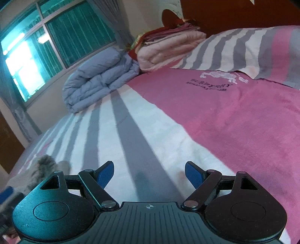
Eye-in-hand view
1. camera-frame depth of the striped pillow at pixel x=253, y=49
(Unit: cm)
Roughly 25.6 cm from the viewpoint.
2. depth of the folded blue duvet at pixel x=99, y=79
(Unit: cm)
Roughly 79.0 cm from the viewpoint.
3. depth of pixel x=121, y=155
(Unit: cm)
Roughly 25.1 cm from the viewpoint.
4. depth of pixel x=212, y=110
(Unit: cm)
Roughly 24.1 cm from the viewpoint.
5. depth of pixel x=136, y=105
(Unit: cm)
Roughly 42.5 cm from the viewpoint.
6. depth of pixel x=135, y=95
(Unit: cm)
Roughly 50.4 cm from the viewpoint.
